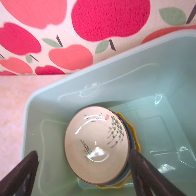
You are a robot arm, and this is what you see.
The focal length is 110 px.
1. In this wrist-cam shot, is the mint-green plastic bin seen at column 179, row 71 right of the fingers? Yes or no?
Yes.
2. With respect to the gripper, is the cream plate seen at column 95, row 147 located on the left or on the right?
Right, judging by the image.
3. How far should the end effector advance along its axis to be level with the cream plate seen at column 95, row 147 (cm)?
Something like 14.5cm.
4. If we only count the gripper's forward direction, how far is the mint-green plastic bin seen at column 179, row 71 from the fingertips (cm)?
15.3cm in the pointing direction.
